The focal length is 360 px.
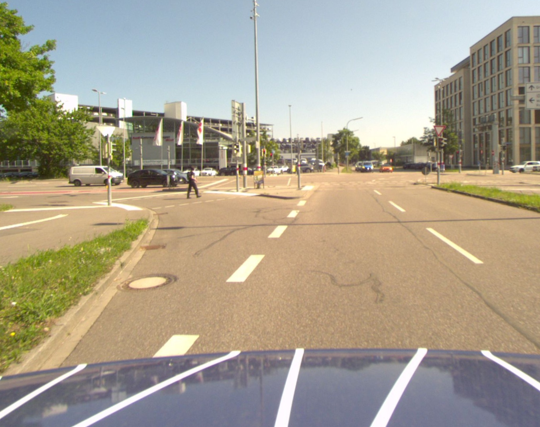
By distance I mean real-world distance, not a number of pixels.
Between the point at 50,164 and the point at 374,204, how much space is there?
57.9 metres

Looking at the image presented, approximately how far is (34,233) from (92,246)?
341 cm

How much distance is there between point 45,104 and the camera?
1881 cm

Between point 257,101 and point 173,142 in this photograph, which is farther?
point 173,142

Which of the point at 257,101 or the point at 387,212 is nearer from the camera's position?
the point at 387,212

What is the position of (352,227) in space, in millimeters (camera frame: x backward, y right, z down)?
(-9678, 2269, 345)

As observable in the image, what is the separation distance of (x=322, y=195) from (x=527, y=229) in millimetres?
11445

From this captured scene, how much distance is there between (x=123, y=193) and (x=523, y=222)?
1008 inches

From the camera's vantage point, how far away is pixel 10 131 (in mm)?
51919

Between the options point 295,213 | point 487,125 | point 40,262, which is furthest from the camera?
point 487,125

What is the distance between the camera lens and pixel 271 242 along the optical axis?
27.2 ft

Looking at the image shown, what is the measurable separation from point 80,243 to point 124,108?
50.3 m

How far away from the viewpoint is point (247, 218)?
39.5ft

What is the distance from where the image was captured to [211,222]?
11667 millimetres

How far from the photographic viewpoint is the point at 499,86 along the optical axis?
2458 inches

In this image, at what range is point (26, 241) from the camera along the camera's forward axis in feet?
29.4

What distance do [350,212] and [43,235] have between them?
8887 millimetres

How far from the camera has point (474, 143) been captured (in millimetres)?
74471

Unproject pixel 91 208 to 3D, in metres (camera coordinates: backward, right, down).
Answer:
(-17.90, -8.27, -0.32)

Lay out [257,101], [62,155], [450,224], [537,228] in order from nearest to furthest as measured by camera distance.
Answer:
[537,228]
[450,224]
[257,101]
[62,155]

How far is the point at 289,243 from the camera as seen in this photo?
26.5ft

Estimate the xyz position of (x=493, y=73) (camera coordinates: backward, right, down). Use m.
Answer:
(-64.56, 43.95, -27.21)

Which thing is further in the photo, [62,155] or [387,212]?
[62,155]
